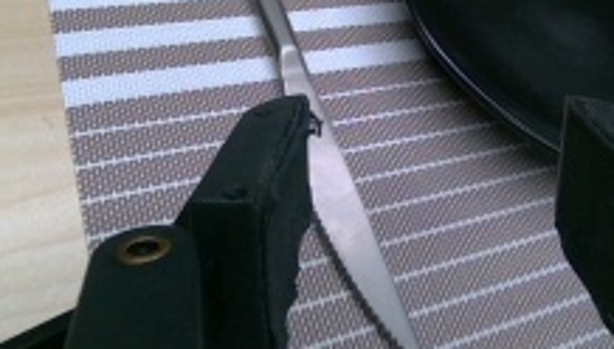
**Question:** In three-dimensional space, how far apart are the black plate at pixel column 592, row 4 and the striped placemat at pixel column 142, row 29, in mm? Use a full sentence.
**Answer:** The striped placemat at pixel column 142, row 29 lies at a distance from the black plate at pixel column 592, row 4 of about 212 mm.

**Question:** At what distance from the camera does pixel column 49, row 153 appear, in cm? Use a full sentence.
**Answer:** Seen from the camera, pixel column 49, row 153 lies at a depth of 21.2 cm.

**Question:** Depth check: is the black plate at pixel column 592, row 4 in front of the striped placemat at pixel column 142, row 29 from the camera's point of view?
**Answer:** no

